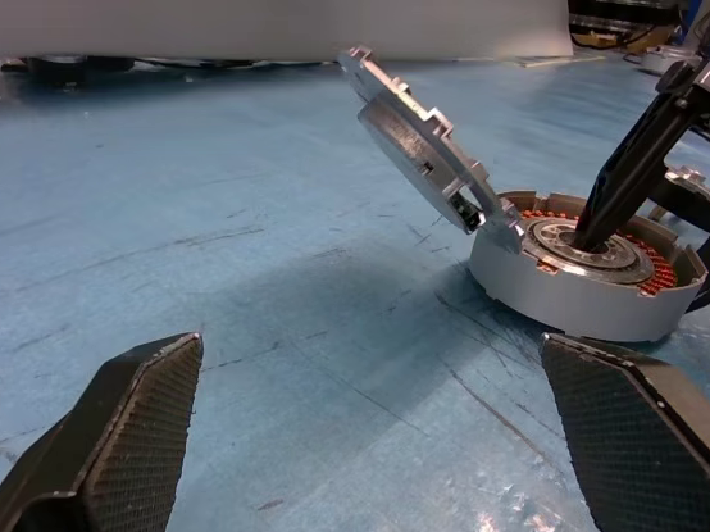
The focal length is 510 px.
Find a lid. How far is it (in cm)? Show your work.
Location: (413, 135)
Opposite edges: (344, 53), (516, 251)
Size in the image = √((516 - 344)² + (251 - 53)²) = 262 px
Actual size ≈ 9.0 cm
Depth = focal length × actual size / size in the image = 510 × 9.0 / 262 = 17.5 cm
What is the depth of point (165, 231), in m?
0.241
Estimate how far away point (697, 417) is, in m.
0.066
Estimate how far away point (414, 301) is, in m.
0.213
